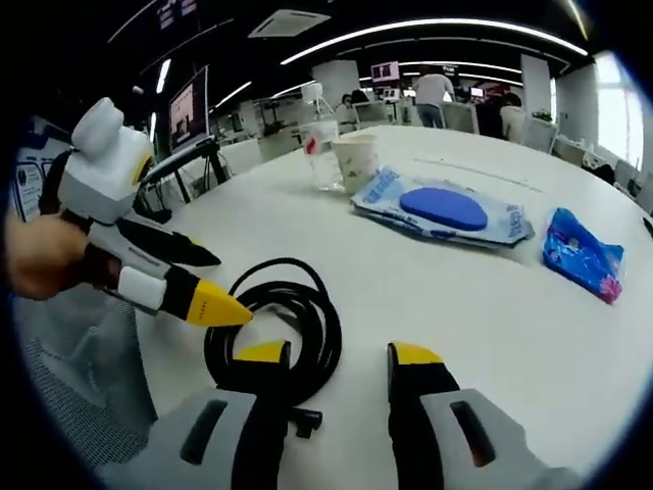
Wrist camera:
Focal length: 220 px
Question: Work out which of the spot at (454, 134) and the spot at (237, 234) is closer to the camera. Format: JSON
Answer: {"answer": "spot at (237, 234)"}

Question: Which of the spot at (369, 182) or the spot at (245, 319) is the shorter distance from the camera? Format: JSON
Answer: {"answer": "spot at (245, 319)"}

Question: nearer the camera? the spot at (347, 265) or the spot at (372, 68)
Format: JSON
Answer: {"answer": "spot at (347, 265)"}

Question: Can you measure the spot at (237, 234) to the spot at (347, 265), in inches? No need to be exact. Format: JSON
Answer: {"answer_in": 7}

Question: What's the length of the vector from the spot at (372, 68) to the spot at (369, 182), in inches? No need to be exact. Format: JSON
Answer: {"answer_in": 149}

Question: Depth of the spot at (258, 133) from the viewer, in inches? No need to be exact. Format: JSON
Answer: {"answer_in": 182}

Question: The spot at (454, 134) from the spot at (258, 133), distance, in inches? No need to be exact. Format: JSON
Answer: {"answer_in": 206}

